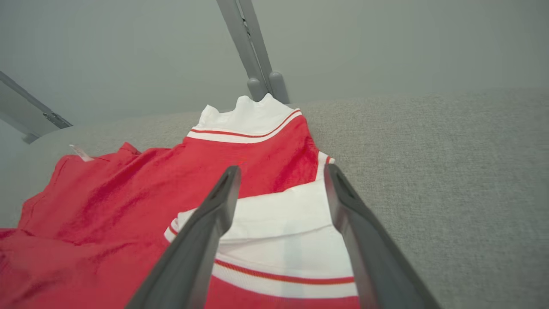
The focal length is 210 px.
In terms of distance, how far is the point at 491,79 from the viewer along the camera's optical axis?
48.5 cm

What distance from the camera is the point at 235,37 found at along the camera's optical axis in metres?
0.52

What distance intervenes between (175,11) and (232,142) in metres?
0.44

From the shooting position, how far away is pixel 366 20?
44.3 centimetres

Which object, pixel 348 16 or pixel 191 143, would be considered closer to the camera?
pixel 191 143

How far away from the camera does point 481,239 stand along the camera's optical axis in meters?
0.14

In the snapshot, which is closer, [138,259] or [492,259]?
[492,259]

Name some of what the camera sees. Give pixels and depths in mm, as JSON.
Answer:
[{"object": "sleeve", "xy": [279, 222], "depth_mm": 171}, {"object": "shirt", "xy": [129, 192], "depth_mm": 241}]

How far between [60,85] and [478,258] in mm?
1200

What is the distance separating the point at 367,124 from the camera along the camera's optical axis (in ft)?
0.79

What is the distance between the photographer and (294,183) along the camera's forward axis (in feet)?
0.67

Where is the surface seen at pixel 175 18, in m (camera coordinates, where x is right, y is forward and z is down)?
(-0.239, 0.501, -0.330)

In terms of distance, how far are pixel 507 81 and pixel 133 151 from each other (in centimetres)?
79.0

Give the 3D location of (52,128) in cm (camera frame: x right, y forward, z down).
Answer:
(-104.9, 95.6, -12.6)

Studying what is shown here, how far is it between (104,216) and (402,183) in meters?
0.31

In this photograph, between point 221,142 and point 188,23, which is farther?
point 188,23

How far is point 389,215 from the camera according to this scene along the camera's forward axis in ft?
0.56

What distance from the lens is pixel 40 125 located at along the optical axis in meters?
0.93
